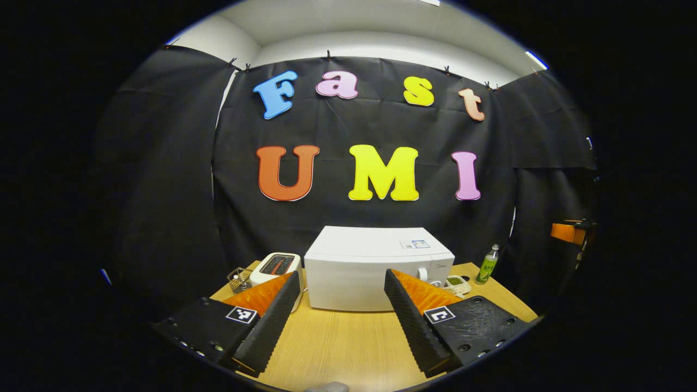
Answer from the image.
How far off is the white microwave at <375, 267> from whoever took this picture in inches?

15.4 in

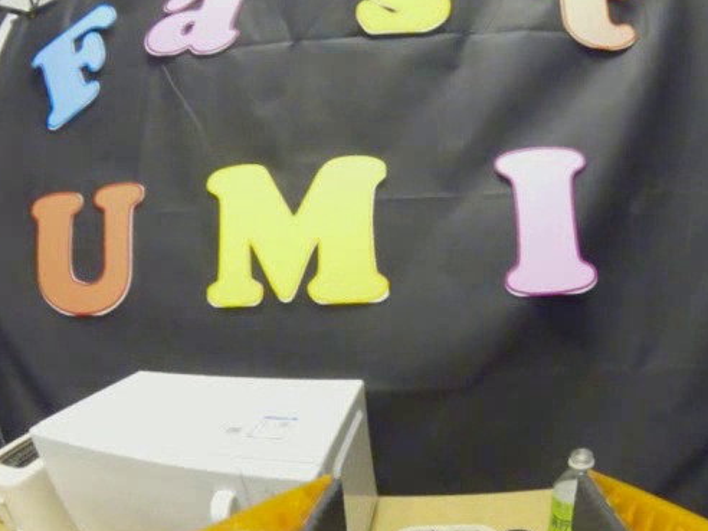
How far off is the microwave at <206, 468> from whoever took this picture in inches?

16.3 in

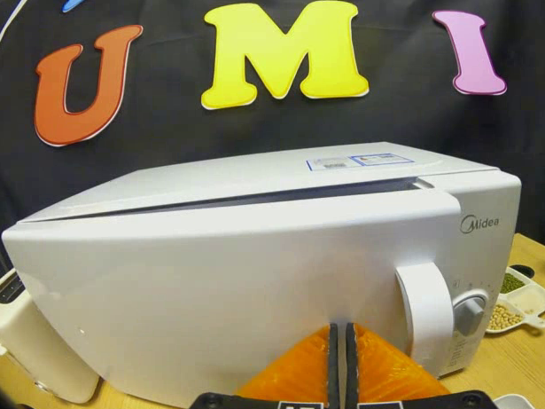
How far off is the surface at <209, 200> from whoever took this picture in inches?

6.6 in

